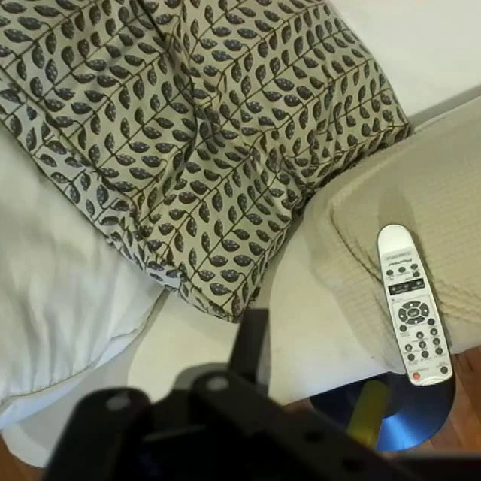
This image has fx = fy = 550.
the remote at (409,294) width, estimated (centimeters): 4.5
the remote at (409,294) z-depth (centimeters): 53.2
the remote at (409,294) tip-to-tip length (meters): 0.166
